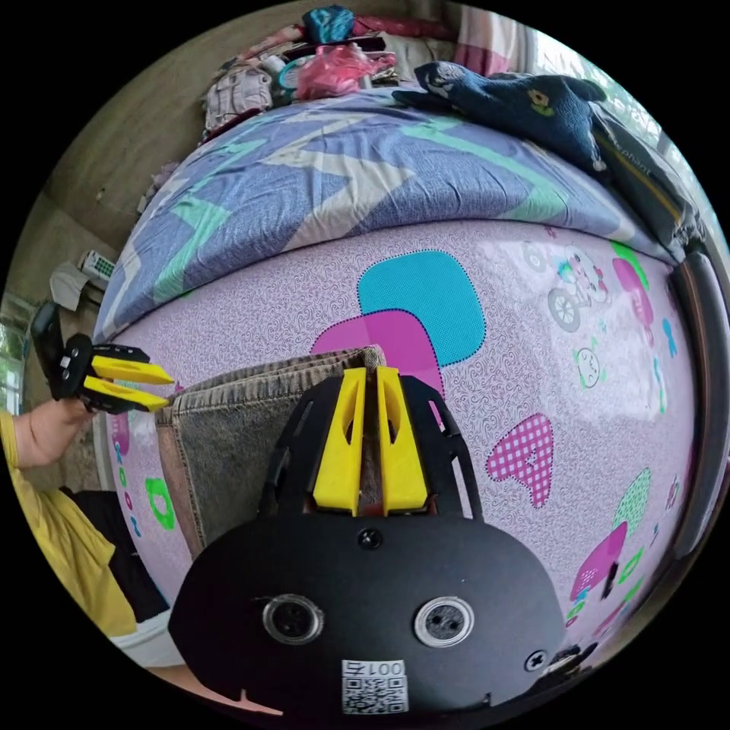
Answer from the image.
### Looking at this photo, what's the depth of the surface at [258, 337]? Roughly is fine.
around 39 cm

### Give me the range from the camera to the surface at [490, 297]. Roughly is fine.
around 36 cm

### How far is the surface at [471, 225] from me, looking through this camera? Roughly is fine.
around 39 cm

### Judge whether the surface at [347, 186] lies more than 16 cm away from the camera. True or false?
true

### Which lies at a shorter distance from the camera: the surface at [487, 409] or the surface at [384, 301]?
the surface at [487, 409]

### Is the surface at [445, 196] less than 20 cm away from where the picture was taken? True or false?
false

